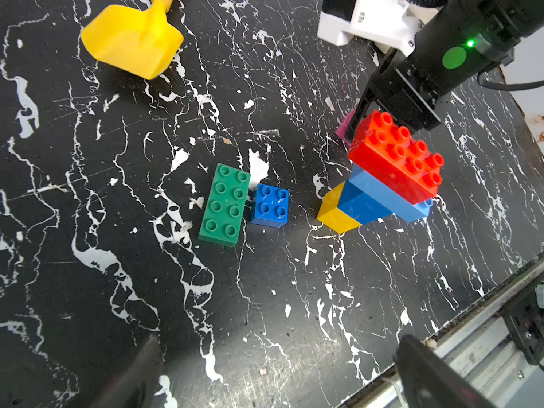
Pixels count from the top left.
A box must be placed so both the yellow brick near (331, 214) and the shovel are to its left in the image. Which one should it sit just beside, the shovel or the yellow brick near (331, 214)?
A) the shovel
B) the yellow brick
B) the yellow brick
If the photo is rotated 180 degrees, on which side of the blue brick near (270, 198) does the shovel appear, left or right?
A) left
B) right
B) right
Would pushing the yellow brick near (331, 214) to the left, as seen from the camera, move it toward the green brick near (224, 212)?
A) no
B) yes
B) yes
